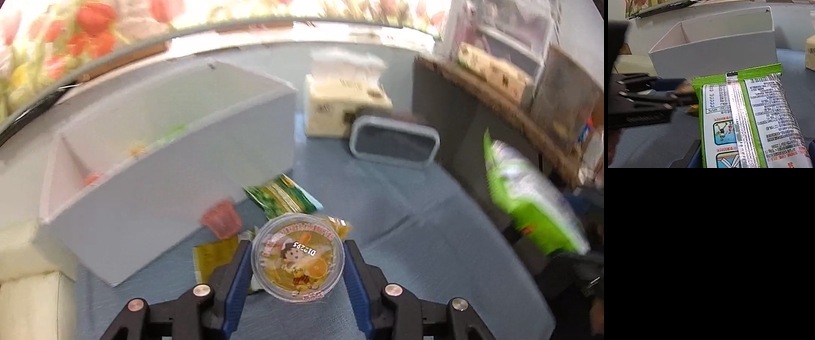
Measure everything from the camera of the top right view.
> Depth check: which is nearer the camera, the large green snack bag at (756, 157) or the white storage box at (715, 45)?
large green snack bag
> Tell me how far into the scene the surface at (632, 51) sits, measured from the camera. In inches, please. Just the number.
47.7
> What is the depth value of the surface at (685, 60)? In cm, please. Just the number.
40.0
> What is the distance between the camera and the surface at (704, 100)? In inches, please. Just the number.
5.1
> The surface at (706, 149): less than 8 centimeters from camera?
No
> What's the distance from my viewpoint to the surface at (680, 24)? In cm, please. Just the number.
56.4
